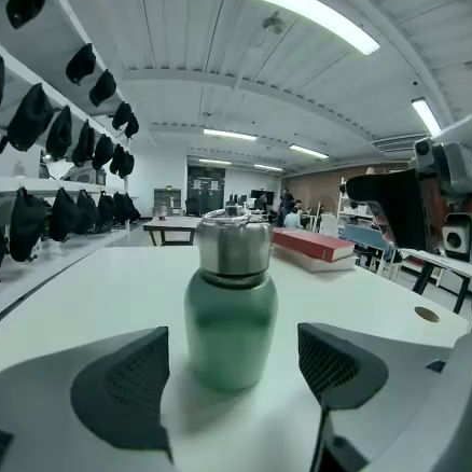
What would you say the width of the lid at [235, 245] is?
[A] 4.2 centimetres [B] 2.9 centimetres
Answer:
[A] 4.2 centimetres
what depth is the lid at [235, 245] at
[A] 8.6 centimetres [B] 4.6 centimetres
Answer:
[A] 8.6 centimetres
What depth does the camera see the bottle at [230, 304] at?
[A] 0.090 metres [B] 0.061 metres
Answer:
[A] 0.090 metres
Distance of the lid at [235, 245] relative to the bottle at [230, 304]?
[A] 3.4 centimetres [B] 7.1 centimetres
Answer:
[A] 3.4 centimetres
